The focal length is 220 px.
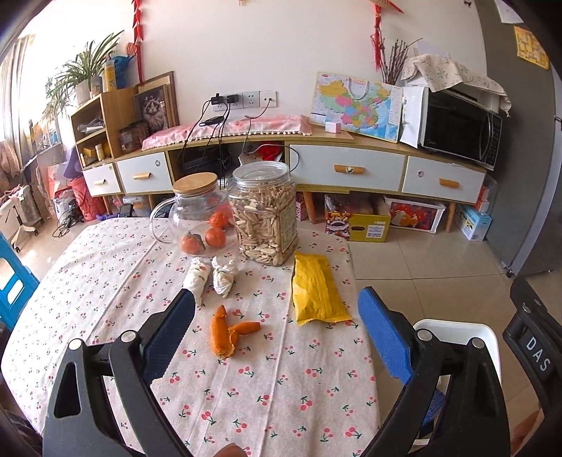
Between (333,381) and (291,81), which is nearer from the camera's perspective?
(333,381)

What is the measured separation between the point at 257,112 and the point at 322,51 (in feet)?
1.514

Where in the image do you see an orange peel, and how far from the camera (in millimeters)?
(226, 332), 249 millimeters

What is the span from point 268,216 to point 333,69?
92.4 centimetres

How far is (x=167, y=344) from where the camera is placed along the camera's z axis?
74mm

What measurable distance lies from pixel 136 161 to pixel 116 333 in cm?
95.1

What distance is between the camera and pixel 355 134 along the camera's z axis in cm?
86.2

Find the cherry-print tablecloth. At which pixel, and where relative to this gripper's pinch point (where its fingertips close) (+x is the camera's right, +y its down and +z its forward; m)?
(105, 281), offset (-0.343, 0.063, 0.193)

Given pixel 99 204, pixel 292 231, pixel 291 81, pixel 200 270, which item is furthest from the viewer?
pixel 99 204

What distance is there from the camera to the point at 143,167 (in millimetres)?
908

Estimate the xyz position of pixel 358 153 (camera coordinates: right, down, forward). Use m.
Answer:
(0.315, -0.305, 0.759)

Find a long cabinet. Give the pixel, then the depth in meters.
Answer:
(316,169), 0.827 meters

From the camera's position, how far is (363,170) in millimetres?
793

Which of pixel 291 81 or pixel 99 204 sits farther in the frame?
pixel 99 204

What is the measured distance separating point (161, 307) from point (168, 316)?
265mm

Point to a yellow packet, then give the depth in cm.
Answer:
(316, 293), 28.7 cm

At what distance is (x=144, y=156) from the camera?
875 millimetres

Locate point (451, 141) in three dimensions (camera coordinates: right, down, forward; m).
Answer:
(0.698, -0.364, 0.595)

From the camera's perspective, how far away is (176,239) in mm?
381

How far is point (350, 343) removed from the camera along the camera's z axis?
243mm

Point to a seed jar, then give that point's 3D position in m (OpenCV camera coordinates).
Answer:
(263, 218), at (-0.019, -0.021, 0.324)

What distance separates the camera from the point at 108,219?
527 millimetres
